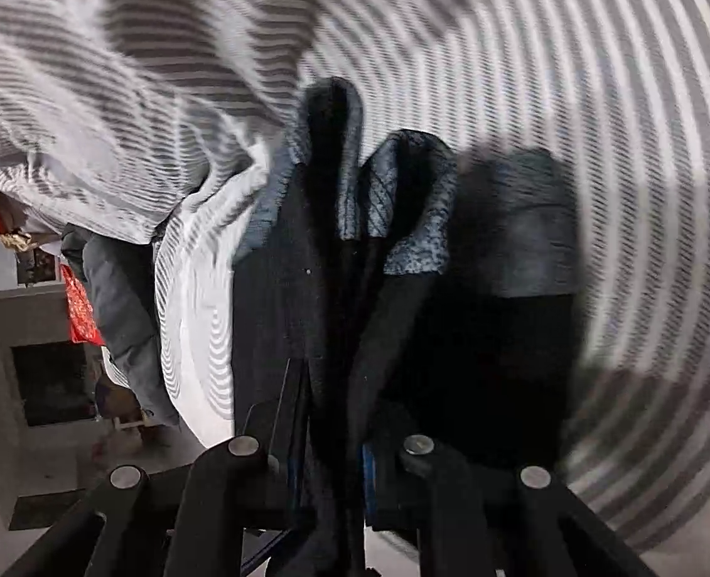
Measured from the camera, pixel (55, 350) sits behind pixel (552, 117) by 3396 mm.
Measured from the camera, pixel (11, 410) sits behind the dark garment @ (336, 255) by 3053 mm.
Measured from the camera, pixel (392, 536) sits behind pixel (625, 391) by 116 mm.
